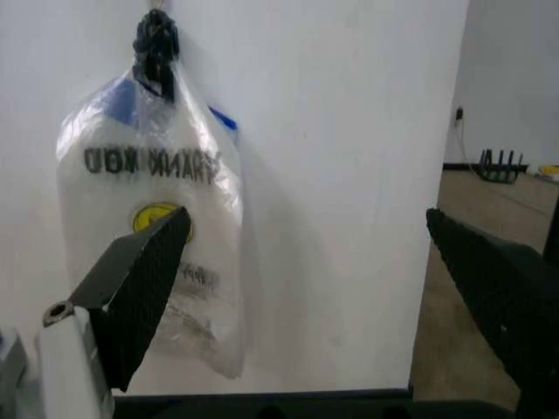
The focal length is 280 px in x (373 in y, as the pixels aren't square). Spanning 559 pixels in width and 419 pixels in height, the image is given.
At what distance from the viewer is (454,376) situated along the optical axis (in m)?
0.764

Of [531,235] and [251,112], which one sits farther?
[531,235]

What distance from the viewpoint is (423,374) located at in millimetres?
764

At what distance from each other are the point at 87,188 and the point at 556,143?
368.7 cm

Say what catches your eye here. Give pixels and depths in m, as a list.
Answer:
- black knot (156, 44): 0.422 m

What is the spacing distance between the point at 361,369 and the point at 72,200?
0.623 meters

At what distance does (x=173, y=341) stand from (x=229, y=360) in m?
0.136

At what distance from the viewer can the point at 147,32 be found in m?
0.425

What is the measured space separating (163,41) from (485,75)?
3.044m

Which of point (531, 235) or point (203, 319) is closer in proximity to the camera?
point (203, 319)

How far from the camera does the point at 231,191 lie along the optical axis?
41.5cm

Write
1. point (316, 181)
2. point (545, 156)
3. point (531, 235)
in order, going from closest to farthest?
point (316, 181) → point (531, 235) → point (545, 156)

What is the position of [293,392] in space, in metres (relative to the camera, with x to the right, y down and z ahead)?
(0.039, 0.306, 0.638)

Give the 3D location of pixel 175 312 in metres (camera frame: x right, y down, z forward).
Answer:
(-0.181, 0.136, 0.508)

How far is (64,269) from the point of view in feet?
1.778

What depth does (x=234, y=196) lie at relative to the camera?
414 millimetres

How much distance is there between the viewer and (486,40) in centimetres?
247.8

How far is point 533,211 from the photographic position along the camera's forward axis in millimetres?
1902
